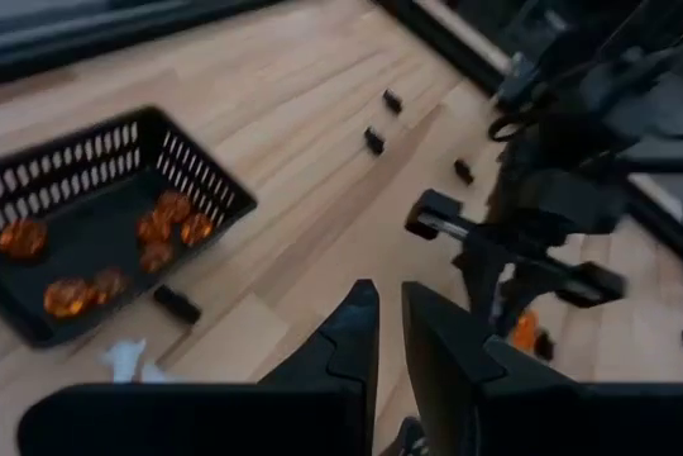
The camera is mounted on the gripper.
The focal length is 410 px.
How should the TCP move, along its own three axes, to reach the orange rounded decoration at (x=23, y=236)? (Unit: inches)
8.8 to the left; 1.4 down; 5.6 forward
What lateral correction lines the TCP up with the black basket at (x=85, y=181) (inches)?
8.1 to the left
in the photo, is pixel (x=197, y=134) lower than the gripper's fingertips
no
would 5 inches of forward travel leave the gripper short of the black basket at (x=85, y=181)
yes
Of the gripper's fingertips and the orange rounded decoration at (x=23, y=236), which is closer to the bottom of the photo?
the gripper's fingertips
